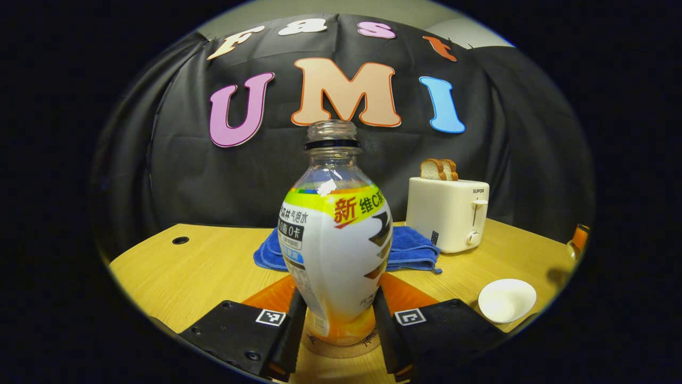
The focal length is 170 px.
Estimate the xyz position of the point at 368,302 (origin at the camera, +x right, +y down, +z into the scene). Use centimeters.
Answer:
(1.7, 8.4, 9.6)

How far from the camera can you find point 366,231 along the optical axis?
7.7 centimetres

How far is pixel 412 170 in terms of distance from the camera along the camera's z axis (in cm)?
58.0

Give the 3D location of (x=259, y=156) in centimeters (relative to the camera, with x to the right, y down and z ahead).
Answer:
(-28.0, -15.0, 50.6)

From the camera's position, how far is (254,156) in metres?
0.506

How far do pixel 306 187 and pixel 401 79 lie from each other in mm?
732

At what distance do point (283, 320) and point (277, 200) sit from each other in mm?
519

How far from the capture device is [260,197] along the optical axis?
0.532 meters

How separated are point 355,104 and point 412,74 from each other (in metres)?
0.359

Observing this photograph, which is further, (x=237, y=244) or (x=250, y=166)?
(x=250, y=166)

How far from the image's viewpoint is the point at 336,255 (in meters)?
0.074

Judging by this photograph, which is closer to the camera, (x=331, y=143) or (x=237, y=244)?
(x=331, y=143)

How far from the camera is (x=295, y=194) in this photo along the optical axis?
8.2cm

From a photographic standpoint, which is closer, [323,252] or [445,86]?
[323,252]

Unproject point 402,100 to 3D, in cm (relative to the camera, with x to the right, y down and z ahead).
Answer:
(22.3, -41.3, 52.9)

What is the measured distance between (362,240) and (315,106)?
21.57 inches

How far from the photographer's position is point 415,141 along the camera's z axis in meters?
0.562

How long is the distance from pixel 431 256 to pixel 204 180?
0.769m

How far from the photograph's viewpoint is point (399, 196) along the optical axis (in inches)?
23.20

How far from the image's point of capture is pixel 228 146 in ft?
1.606

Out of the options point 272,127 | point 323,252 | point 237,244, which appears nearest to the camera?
point 323,252

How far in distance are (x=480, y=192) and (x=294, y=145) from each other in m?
0.537

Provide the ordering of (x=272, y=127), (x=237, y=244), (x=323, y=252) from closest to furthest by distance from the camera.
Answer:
(x=323, y=252)
(x=237, y=244)
(x=272, y=127)
